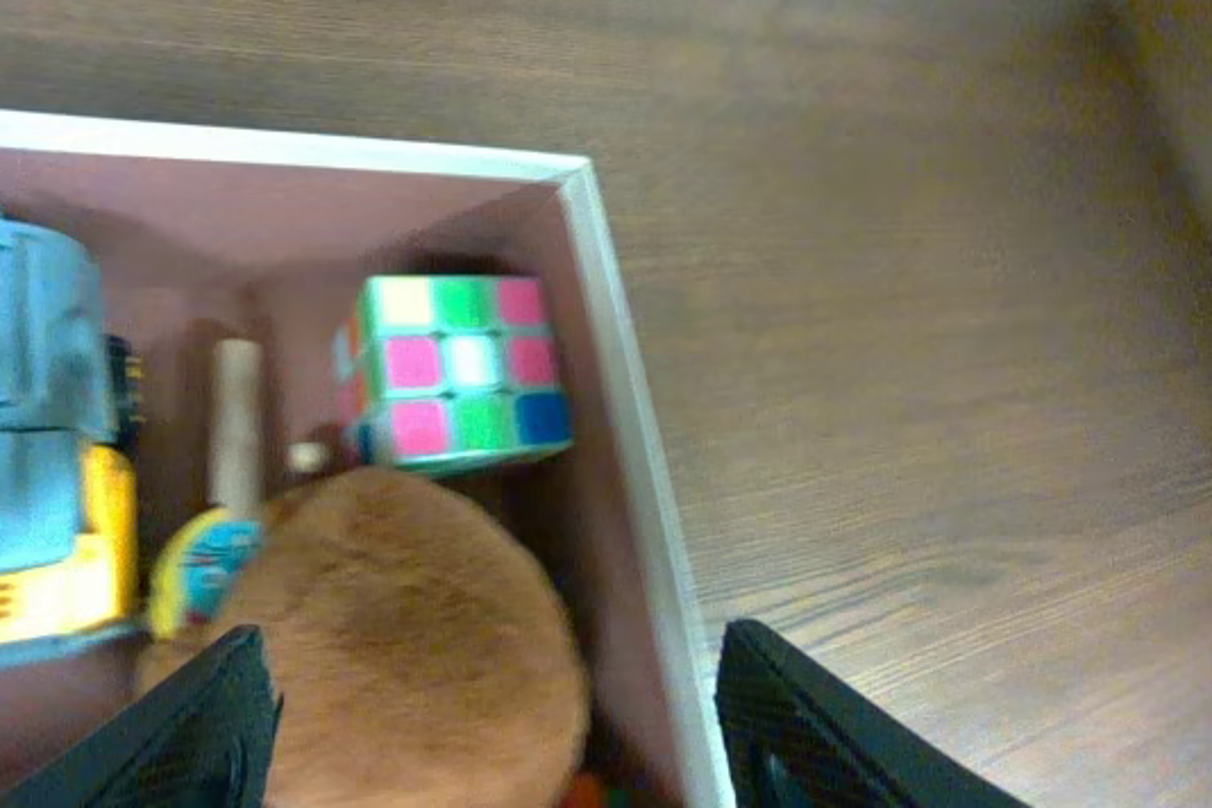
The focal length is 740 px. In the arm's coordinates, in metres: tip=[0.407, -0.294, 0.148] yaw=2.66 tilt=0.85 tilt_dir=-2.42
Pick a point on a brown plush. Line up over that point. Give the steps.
Brown plush: at (402, 604)
Going straight down, the gripper lands at: (371, 655)
Offset right in the picture ≈ 0.007 m
Offset up in the picture ≈ 0.011 m
Picture right, in the arm's axes = (cos(yaw), sin(yaw)) = (cos(2.66), sin(2.66)) = (-0.886, 0.463)
Picture up, in the arm's axes = (-sin(yaw), cos(yaw)) = (-0.463, -0.886)
Move = offset right × picture right + offset up × picture up = 0.007 × (-0.886, 0.463) + 0.011 × (-0.463, -0.886) = (-0.011, -0.007) m
Target = tip + move = (0.407, -0.294) + (-0.011, -0.007) = (0.396, -0.301) m
Distance to move = √((-0.011)² + (-0.007)²) = 0.013 m
Lined up to begin with (within 0.02 m)? 0.013 < 0.02, so yes
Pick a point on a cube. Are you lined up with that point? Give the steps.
Cube: at (448, 373)
Going straight down, the gripper lands at: (371, 655)
Offset right in the picture ≈ 0.024 m
Offset up in the picture ≈ 0.078 m
Picture right, in the arm's axes = (cos(yaw), sin(yaw)) = (cos(2.66), sin(2.66)) = (-0.886, 0.463)
Picture up, in the arm's axes = (-sin(yaw), cos(yaw)) = (-0.463, -0.886)
Move = offset right × picture right + offset up × picture up = 0.024 × (-0.886, 0.463) + 0.078 × (-0.463, -0.886) = (-0.057, -0.058) m
Target = tip + move = (0.407, -0.294) + (-0.057, -0.058) = (0.350, -0.352) m
Distance to move = √((-0.057)² + (-0.058)²) = 0.081 m
Lined up (within 0.02 m)? 0.081 ≥ 0.02, so no
